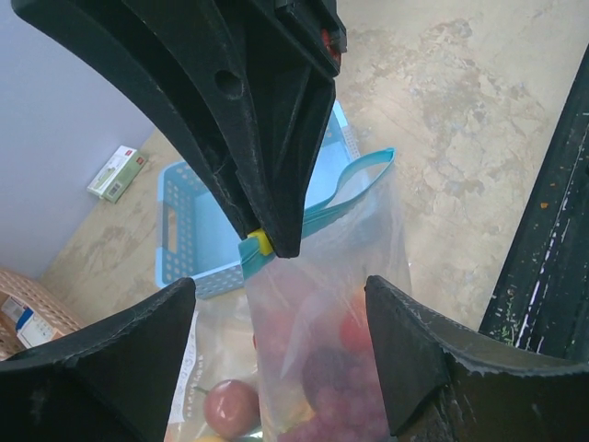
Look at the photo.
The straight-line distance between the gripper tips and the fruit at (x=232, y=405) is 11.6 in.
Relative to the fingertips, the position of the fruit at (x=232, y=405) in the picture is lower.
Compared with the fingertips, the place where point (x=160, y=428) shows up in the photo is lower.
